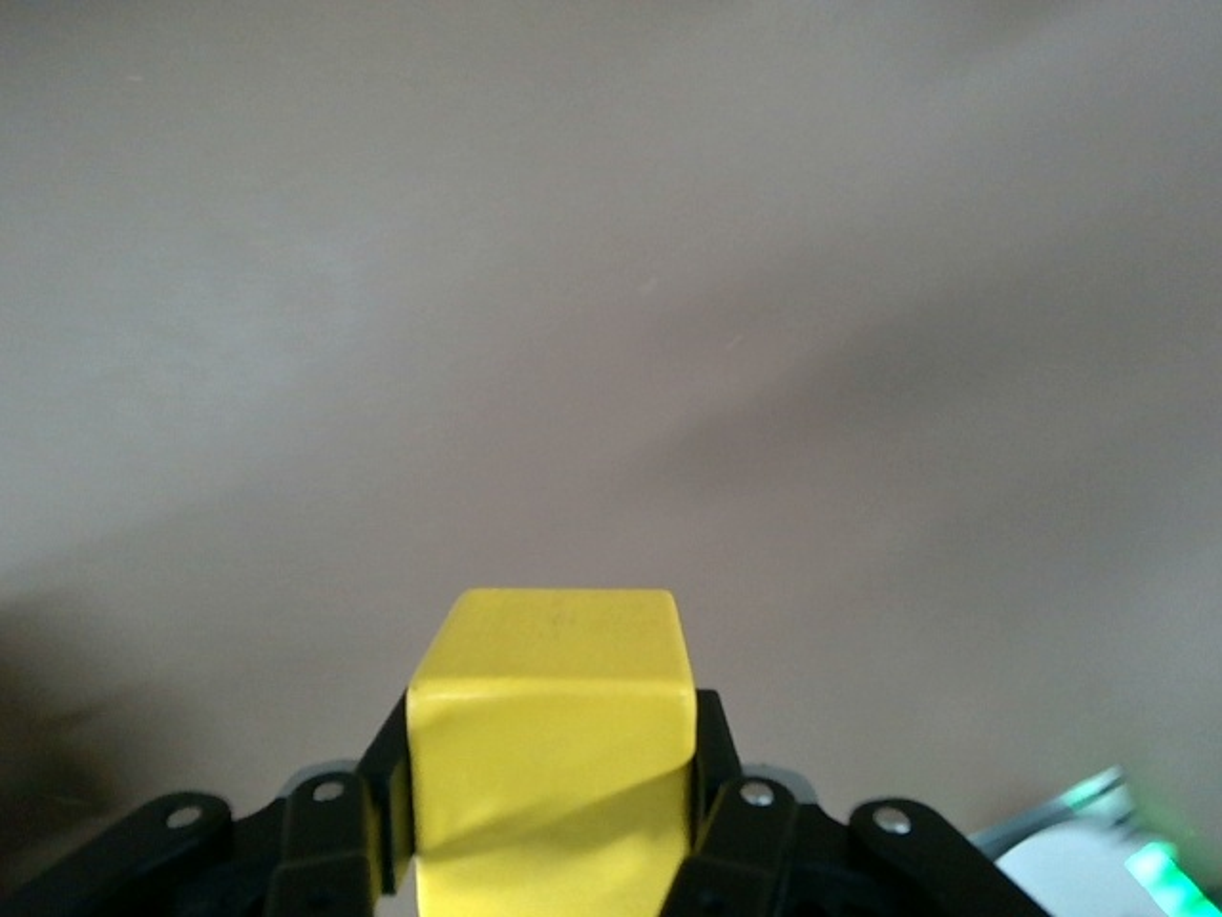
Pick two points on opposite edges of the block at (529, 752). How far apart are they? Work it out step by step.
Physical size ≈ 5.1 cm
Edge pixels: (411, 752), (694, 752)
Apparent size = 694 - 411 = 283 px
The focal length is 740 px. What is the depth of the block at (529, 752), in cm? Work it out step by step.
Depth = focal length · physical size / apparent size = 740 · 5.1 / 283 = 13.3 cm
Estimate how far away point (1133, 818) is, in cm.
61.8
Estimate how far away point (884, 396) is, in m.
0.504
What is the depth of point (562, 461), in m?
0.496
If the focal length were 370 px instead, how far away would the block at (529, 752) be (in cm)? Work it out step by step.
Depth = focal length · physical size / apparent size = 370 · 5.1 / 283 = 6.7 cm
